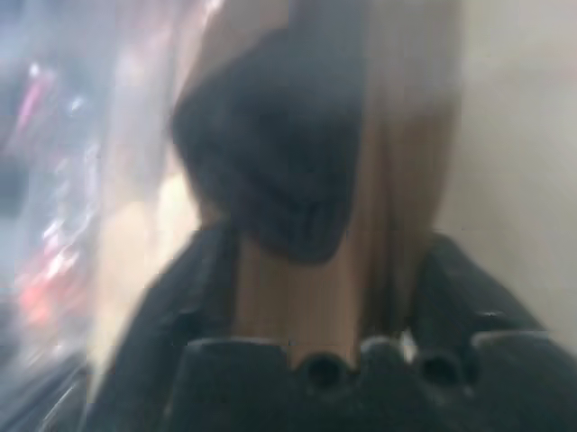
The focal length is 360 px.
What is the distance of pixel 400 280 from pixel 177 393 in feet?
0.18

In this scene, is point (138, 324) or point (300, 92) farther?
point (300, 92)

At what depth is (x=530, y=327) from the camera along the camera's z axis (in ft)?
0.22

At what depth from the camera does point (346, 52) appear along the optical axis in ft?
0.45

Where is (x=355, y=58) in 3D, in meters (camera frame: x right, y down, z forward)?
(0.027, -0.060, 0.135)

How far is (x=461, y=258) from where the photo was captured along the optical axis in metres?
0.08

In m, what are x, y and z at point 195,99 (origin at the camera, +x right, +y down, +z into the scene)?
(-0.042, -0.055, 0.166)

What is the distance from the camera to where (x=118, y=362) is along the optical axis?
6.4cm

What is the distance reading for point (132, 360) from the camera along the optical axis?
64 millimetres

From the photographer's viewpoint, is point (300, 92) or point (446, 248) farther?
point (300, 92)

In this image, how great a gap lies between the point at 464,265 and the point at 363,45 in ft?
0.31

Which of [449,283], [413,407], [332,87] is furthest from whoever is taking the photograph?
[332,87]

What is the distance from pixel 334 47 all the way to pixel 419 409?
129 mm

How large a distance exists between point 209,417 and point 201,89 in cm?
14.7

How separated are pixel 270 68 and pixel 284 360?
126mm

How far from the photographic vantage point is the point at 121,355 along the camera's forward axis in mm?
65

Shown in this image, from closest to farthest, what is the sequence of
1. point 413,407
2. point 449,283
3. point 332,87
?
1. point 413,407
2. point 449,283
3. point 332,87

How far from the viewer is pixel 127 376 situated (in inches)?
2.43

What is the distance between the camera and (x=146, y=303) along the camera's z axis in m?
0.07

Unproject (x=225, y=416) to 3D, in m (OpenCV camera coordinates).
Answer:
(-0.008, 0.029, 0.051)

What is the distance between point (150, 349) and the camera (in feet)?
0.21
